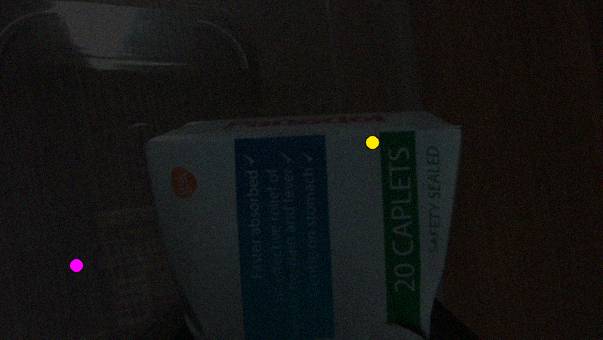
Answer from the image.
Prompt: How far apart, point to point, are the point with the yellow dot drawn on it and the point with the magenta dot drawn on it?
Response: The estimated distance from the point with the magenta dot drawn on it to the point with the yellow dot drawn on it is 14.5 centimeters.

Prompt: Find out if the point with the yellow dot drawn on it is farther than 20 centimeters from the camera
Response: No.

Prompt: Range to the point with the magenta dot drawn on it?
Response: The z-distance from the camera to the point with the magenta dot drawn on it is 16.3 centimeters.

